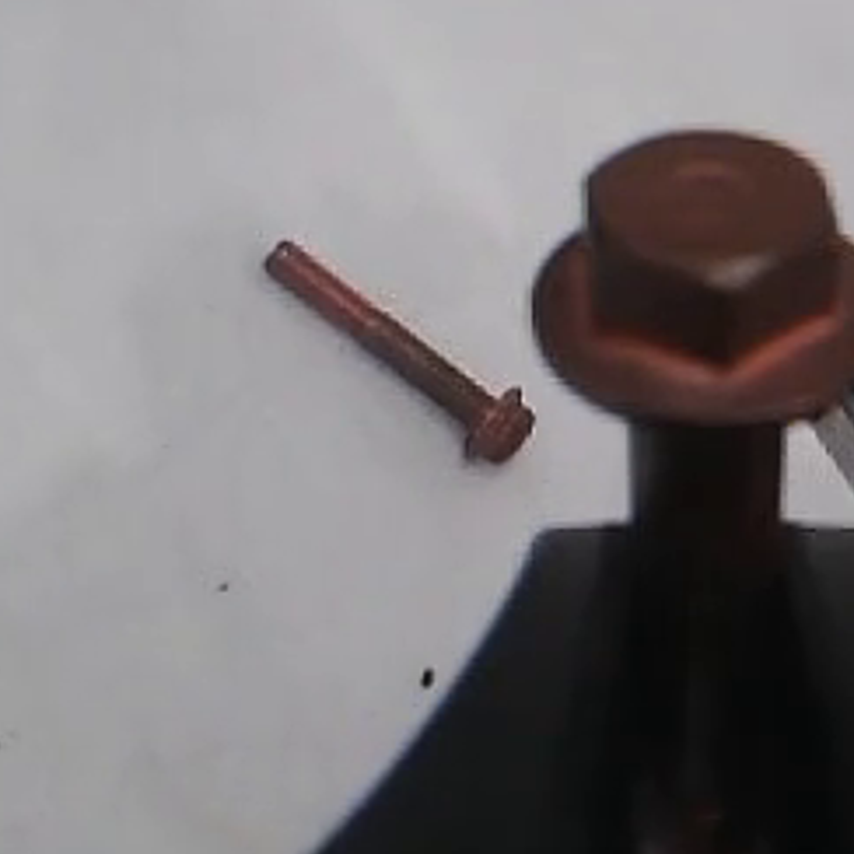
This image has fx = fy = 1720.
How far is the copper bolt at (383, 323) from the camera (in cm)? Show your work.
Real size ≈ 6.8 cm
Opposite edges: (300, 247), (516, 446)
Apparent size = √((516 − 300)² + (446 − 247)²) = 294 px
Depth = focal length × real size ÷ apparent size = 1720 × 6.8 ÷ 294 = 39.8 cm
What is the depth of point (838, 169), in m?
0.596
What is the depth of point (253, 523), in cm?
35.4
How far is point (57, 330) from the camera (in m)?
0.348
